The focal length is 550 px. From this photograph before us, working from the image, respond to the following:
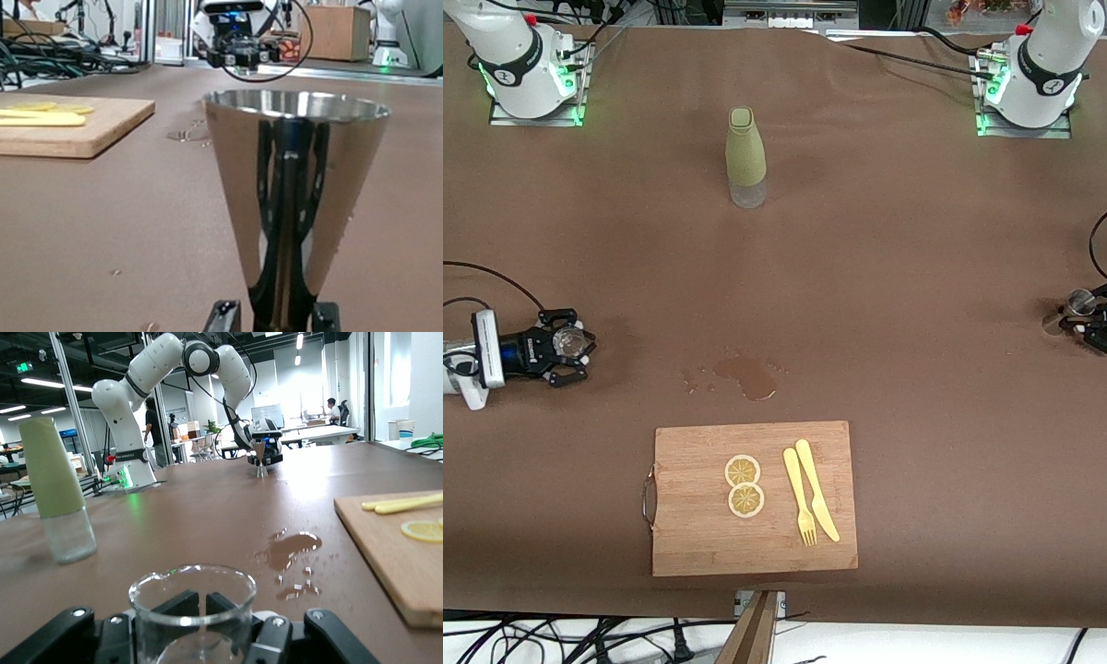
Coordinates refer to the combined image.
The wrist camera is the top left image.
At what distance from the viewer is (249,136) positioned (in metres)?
0.12

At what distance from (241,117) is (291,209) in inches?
0.86

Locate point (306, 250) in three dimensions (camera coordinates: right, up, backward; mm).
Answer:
(19, -19, -122)

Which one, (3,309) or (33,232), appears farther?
(33,232)

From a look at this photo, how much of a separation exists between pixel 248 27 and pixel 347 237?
668 mm

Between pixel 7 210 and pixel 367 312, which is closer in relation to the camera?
pixel 367 312

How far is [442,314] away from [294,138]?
19.8 centimetres

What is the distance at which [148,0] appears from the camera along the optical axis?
191.7cm

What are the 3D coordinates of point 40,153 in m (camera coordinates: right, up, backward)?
(-0.170, 0.013, -0.558)

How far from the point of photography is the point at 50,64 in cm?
140.7

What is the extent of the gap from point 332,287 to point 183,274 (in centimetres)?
8.1

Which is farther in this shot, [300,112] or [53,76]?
[53,76]

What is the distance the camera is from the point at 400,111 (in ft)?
3.47

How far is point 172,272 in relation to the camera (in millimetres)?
311

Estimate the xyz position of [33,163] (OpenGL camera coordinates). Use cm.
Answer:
(-16.9, 0.4, -53.8)

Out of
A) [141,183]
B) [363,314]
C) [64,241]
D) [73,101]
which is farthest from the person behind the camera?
[73,101]

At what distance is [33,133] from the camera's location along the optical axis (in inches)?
23.09

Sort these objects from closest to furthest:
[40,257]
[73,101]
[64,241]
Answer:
[40,257]
[64,241]
[73,101]

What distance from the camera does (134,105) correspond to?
0.82 metres

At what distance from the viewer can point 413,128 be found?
0.85m

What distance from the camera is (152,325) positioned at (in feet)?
0.85

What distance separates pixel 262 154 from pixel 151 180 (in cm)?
38.2

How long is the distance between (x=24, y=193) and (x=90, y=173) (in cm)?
7.3
